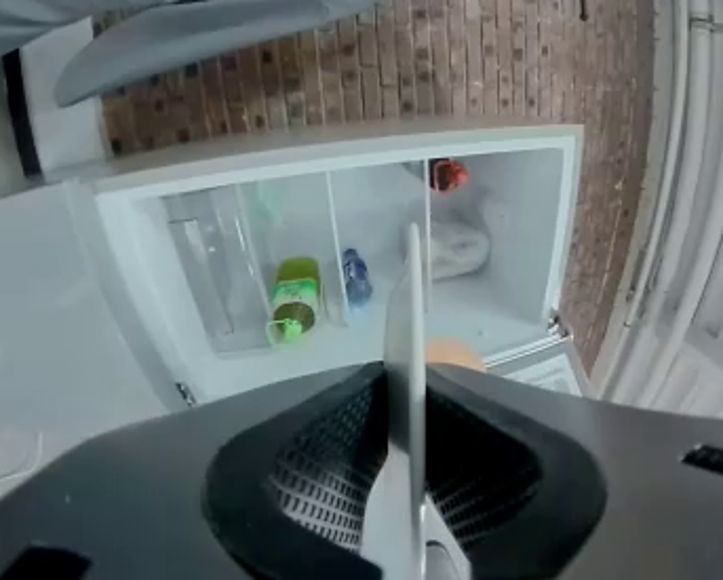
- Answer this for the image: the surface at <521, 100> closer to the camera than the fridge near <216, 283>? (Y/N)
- N
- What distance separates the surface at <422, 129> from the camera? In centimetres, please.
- 47.0 centimetres
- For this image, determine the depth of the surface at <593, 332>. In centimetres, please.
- 163.9 centimetres
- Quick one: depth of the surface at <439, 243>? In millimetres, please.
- 829 millimetres
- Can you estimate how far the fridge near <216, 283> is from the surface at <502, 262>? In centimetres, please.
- 66.6 centimetres
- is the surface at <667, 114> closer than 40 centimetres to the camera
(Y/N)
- N
